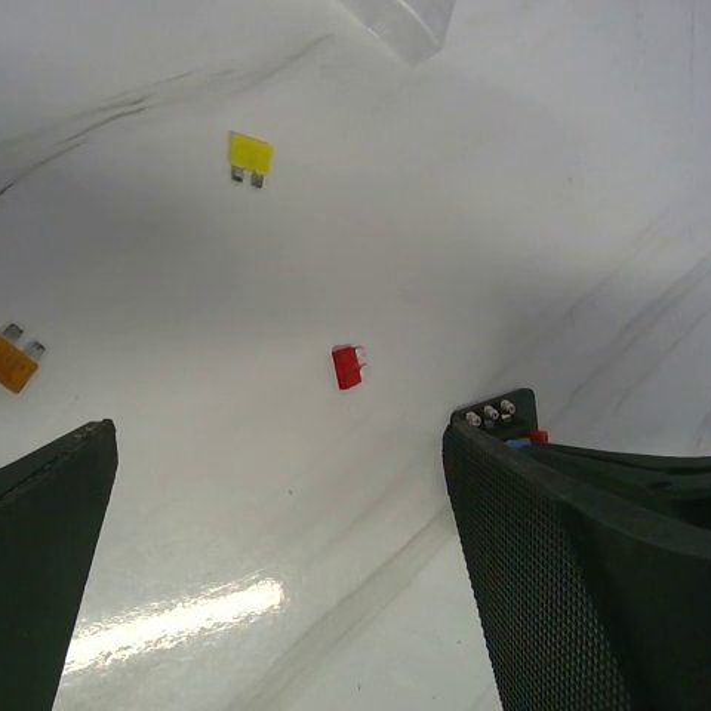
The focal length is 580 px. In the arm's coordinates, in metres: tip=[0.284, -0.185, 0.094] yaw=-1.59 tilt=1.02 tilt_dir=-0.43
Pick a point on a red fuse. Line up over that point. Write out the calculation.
Red fuse: pixel (345, 356)
Spot straight below the gripper: (136, 408)
Offset right in the image ~ 0.101 m
Offset up in the image ~ 0.021 m
Image right, in the arm's axes = (cos(yaw), sin(yaw)) = (cos(-1.59), sin(-1.59)) = (-0.019, -1.000)
Image up, in the arm's axes = (-sin(yaw), cos(yaw)) = (1.000, -0.019)
Move = offset right * image right + offset up * image up = 0.101 * (-0.019, -1.000) + 0.021 * (1.000, -0.019) = (0.019, -0.101) m
New position = tip + move = (0.284, -0.185) + (0.019, -0.101) = (0.303, -0.286) m
Distance to move = sqrt(0.019**2 + (-0.101)**2) = 0.103 m
Lined up already (within 0.02 m)? 0.103 >= 0.02, so no
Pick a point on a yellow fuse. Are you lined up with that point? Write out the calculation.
Yellow fuse: pixel (251, 154)
Spot straight below the gripper: (136, 408)
Offset right in the image ~ 0.049 m
Offset up in the image ~ 0.107 m
Image right, in the arm's axes = (cos(yaw), sin(yaw)) = (cos(-1.59), sin(-1.59)) = (-0.019, -1.000)
Image up, in the arm's axes = (-sin(yaw), cos(yaw)) = (1.000, -0.019)
Move = offset right * image right + offset up * image up = 0.049 * (-0.019, -1.000) + 0.107 * (1.000, -0.019) = (0.106, -0.051) m
New position = tip + move = (0.284, -0.185) + (0.106, -0.051) = (0.390, -0.236) m
Distance to move = sqrt(0.106**2 + (-0.051)**2) = 0.118 m
Lined up (within 0.02 m)? 0.118 >= 0.02, so no
